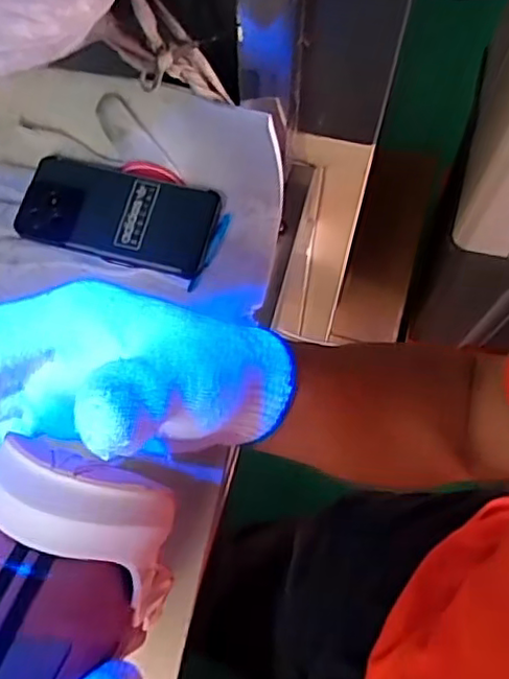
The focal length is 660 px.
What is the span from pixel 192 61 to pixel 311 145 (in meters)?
0.167

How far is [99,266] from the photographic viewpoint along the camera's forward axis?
1.826ft

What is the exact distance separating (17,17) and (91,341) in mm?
158

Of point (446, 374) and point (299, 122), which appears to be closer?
point (446, 374)

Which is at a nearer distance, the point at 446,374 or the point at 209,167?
the point at 446,374

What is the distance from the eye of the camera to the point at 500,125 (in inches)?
29.47

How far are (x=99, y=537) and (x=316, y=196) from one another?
488 millimetres

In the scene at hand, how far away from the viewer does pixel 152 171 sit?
57.6 centimetres

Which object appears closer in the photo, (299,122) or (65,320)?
(65,320)

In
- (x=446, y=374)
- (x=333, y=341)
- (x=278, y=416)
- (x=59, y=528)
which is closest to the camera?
(x=59, y=528)

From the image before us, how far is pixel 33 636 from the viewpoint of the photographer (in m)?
0.235

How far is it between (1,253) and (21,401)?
0.301 m

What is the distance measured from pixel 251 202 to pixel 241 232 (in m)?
0.028

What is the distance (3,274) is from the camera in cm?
56.1

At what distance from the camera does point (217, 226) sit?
55.8 centimetres

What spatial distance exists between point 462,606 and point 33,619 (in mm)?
294

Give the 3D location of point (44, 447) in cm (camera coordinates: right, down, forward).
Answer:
(-10.2, 5.2, 32.2)

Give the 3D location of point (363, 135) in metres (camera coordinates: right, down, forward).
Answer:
(0.093, -0.175, 0.561)

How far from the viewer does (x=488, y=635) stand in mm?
387

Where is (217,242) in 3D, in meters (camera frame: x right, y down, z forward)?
(-0.031, -0.082, 0.557)

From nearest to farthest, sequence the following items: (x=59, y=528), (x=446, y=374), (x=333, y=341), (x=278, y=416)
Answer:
(x=59, y=528)
(x=278, y=416)
(x=446, y=374)
(x=333, y=341)

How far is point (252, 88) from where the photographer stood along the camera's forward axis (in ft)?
2.092

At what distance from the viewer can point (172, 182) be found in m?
0.575
